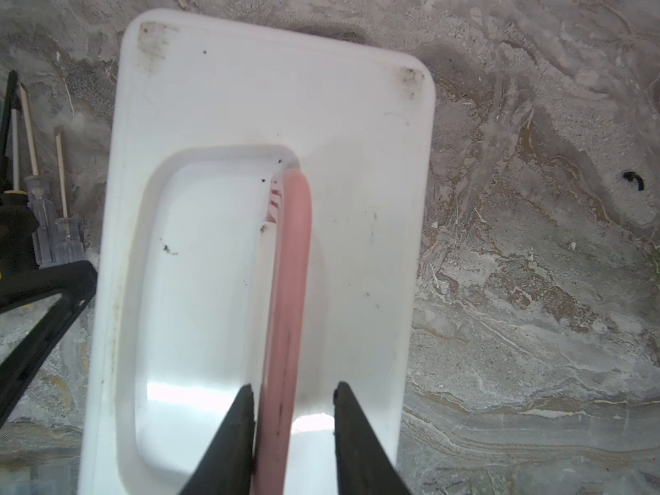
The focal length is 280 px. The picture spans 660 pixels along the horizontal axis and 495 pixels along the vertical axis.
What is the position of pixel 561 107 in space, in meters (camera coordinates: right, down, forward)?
(0.217, -0.125, 0.298)

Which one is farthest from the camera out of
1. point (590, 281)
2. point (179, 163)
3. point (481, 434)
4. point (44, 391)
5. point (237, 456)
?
point (590, 281)

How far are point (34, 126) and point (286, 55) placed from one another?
0.238 metres

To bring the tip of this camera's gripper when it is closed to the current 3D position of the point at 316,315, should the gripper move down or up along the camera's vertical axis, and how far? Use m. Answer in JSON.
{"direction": "up", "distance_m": 0.021}

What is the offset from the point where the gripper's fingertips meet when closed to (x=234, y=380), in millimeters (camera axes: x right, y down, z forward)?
(-28, 6, 24)

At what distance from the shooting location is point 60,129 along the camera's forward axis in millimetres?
195

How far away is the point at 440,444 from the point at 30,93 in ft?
1.513

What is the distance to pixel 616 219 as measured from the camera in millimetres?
315

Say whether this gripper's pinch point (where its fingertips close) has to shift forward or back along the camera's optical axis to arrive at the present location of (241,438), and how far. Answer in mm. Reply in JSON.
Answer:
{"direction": "back", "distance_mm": 26}

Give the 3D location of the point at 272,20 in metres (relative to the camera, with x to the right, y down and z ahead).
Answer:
(-0.051, -0.186, 0.233)

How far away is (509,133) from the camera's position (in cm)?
28.7

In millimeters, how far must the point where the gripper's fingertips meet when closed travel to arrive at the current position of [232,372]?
37

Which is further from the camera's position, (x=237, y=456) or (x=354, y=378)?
(x=354, y=378)

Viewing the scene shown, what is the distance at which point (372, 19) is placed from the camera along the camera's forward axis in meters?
0.253

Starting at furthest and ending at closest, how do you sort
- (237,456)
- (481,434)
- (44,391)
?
1. (481,434)
2. (44,391)
3. (237,456)

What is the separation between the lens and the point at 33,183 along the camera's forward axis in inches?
7.23

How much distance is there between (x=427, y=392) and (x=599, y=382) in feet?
0.581

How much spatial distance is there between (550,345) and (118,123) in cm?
38.3

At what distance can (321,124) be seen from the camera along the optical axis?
11.6 cm

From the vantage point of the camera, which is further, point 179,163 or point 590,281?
point 590,281

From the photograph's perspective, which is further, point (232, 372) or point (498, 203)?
point (498, 203)

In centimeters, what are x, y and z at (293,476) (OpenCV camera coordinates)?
(-1.7, 9.5, 12.3)

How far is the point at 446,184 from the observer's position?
10.79 inches

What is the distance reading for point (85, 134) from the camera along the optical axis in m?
0.201

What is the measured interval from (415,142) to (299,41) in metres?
0.063

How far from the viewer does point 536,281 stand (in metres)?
0.298

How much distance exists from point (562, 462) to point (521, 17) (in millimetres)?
402
